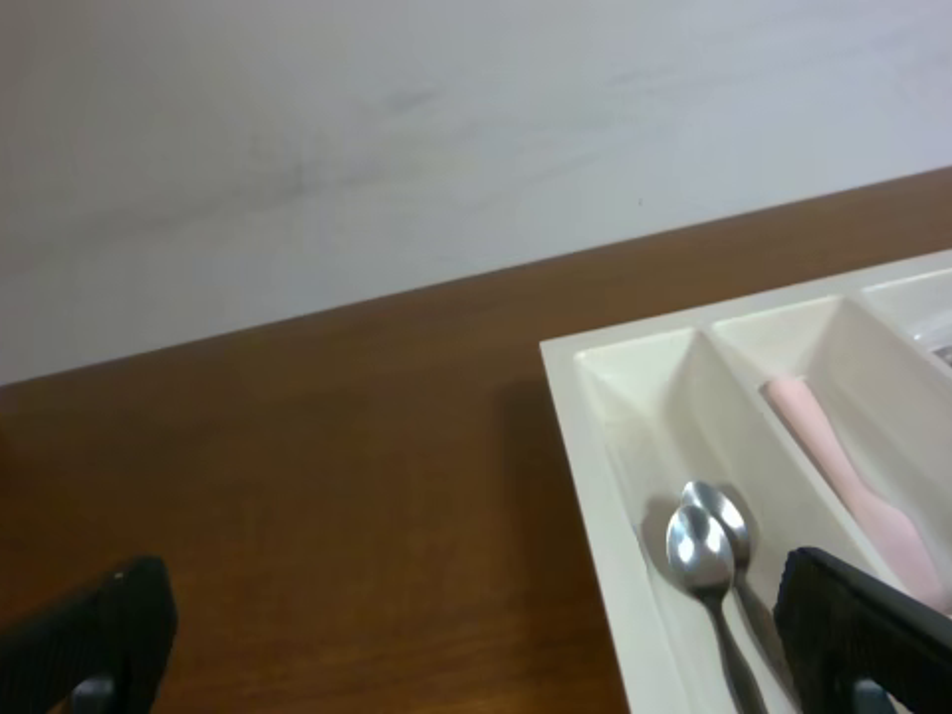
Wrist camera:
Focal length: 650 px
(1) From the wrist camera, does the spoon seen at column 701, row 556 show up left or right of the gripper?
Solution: Right, as far as I can tell.
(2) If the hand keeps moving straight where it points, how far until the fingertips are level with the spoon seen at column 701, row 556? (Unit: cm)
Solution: About 13.7 centimeters along the axis.
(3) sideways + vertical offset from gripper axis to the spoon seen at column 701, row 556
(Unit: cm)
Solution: The gripper should go 9.4 centimeters to the right and 12.2 centimeters down.
